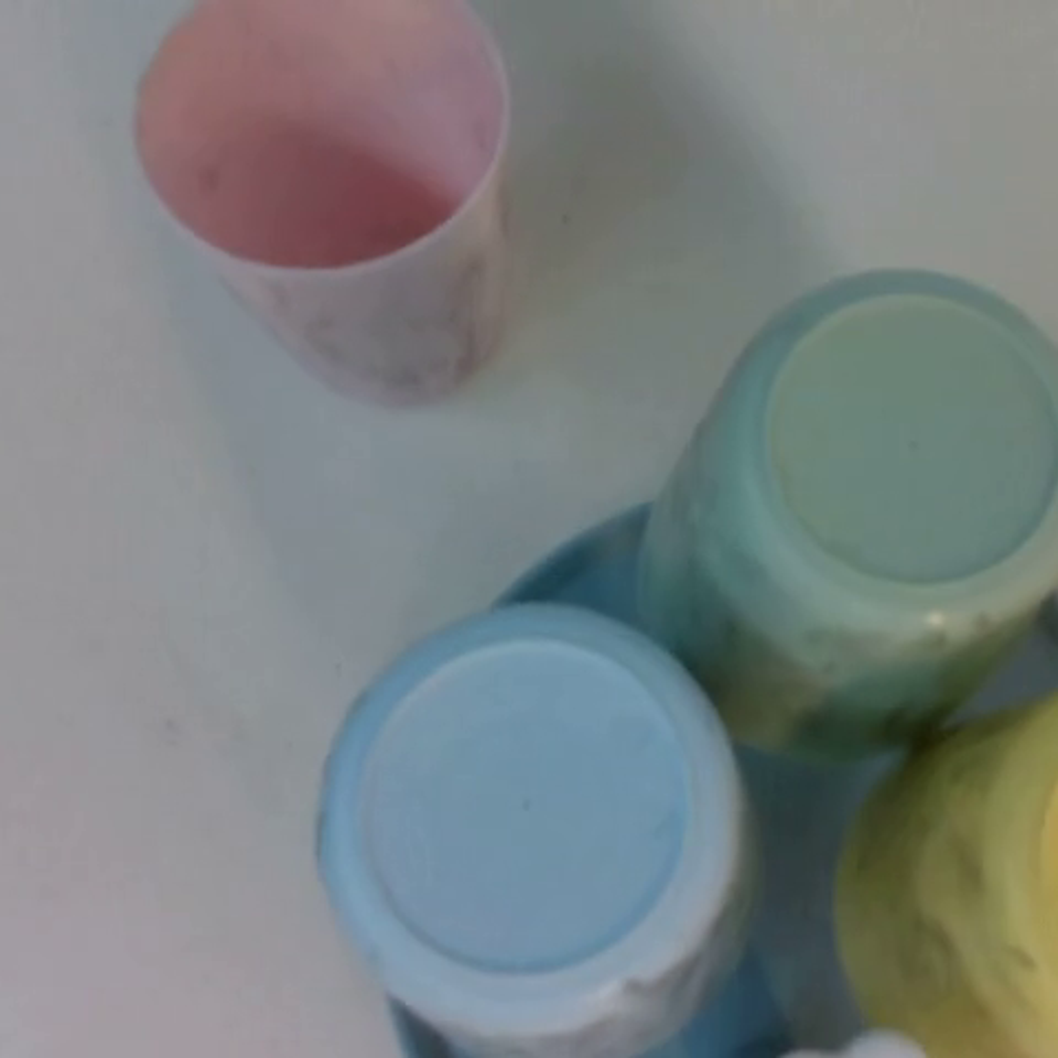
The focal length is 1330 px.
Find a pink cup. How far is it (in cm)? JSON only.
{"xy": [322, 137], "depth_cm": 31.8}
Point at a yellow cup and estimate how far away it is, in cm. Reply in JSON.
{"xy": [979, 869], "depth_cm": 20.0}
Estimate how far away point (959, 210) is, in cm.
39.4
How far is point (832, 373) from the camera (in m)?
0.203
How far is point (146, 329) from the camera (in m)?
0.365
